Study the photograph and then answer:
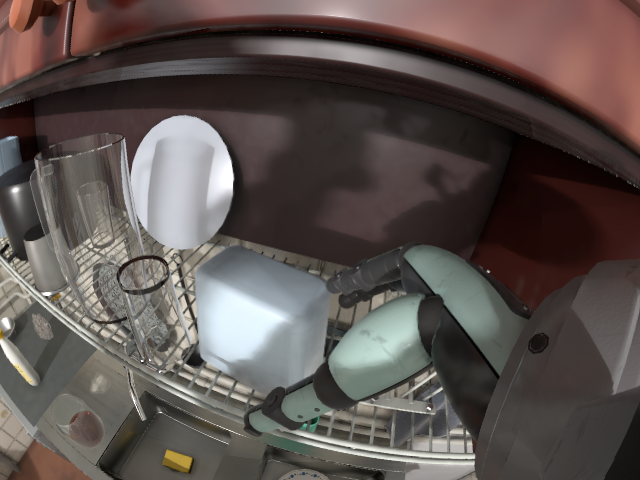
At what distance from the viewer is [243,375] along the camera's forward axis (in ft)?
0.856

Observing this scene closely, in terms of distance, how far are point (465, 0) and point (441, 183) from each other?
1.094 feet

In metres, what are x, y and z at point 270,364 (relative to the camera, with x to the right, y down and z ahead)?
(-0.044, 0.111, 0.234)

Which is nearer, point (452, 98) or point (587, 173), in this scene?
point (452, 98)

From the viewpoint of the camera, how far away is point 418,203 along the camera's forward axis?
39.2 cm

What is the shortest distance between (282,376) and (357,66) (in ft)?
0.791

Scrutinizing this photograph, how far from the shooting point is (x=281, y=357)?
0.223m

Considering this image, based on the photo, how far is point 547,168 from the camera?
23.0 cm

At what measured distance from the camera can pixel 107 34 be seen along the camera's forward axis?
0.284ft

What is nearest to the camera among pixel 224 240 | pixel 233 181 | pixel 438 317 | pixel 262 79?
pixel 438 317

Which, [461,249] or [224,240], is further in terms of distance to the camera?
[224,240]

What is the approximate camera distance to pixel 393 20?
0.233ft

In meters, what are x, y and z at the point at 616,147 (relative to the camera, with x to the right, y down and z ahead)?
(0.146, -0.045, 0.078)

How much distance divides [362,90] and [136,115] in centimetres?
41.0

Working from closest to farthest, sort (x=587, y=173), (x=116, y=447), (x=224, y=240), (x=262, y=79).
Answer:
(x=587, y=173) → (x=262, y=79) → (x=224, y=240) → (x=116, y=447)

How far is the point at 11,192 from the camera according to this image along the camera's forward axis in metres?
0.265

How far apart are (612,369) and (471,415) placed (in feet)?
0.120

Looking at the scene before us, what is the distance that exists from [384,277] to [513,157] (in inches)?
12.70

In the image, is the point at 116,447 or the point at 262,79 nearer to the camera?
the point at 262,79

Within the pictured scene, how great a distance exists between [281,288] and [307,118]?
25.2cm

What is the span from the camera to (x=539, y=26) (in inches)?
2.22

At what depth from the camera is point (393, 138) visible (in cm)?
35.7

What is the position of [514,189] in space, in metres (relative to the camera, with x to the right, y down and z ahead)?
(0.252, -0.065, 0.302)
